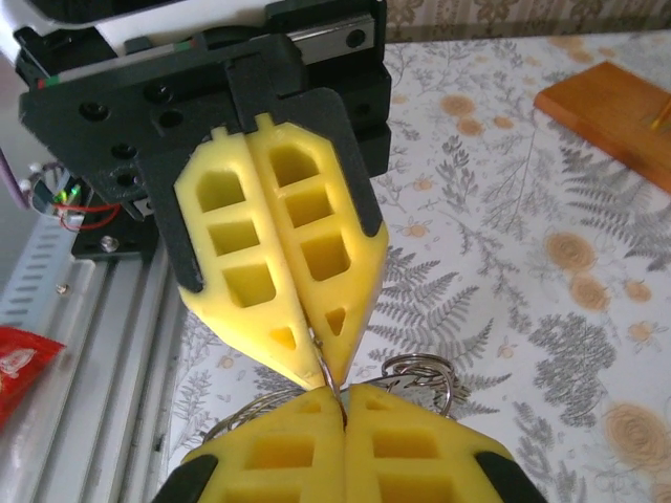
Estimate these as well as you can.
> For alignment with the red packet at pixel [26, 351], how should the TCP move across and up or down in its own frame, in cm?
21.8 cm to the left / 11.1 cm down
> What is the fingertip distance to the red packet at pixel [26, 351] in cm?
about 29.2 cm
